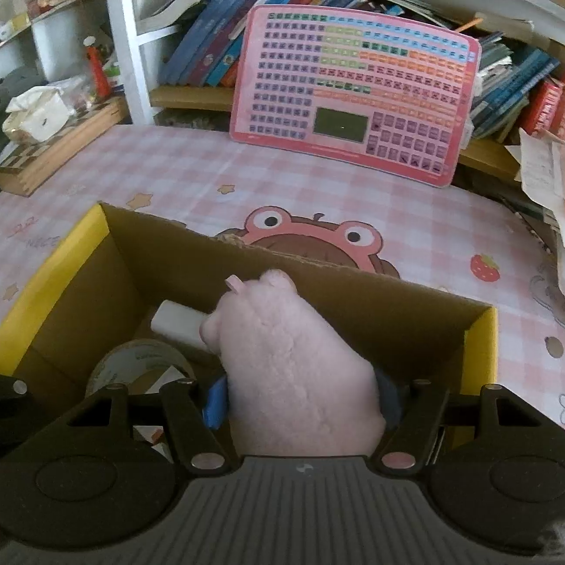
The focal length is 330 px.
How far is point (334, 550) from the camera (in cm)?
3.5
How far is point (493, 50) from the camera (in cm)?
29.0
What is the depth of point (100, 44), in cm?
51.9
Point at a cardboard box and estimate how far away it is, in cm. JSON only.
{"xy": [481, 343], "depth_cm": 13.2}
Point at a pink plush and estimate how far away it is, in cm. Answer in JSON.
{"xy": [296, 365], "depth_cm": 11.1}
